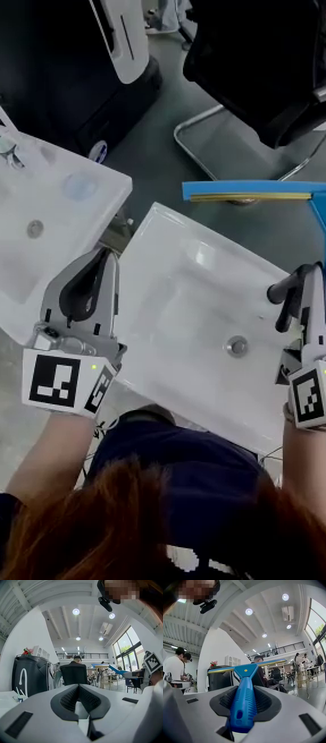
Point [119, 677] is at a depth of 5.23 m.
Between point [84, 651] and point [93, 632], the lens is nearest to point [93, 632].
Point [59, 655] is at a depth of 6.74 m.
Point [68, 640] sits 6.94 m from the camera.
The distance between the lens and point [104, 652] is 7.01 m.
Looking through the camera, point [38, 642] is about 1.78 m away.
